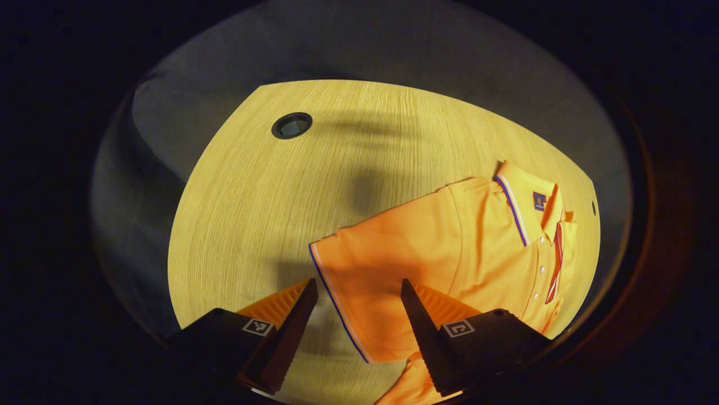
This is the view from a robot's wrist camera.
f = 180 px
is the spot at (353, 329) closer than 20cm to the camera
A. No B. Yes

B.

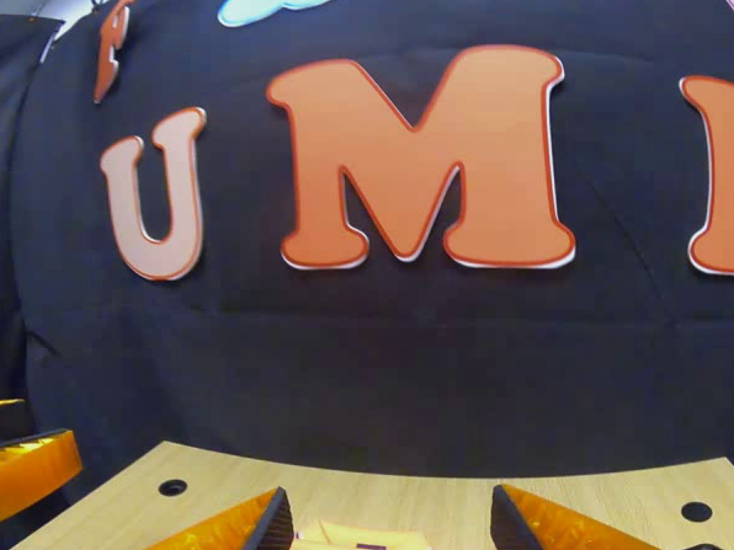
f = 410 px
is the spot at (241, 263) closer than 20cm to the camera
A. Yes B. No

B.

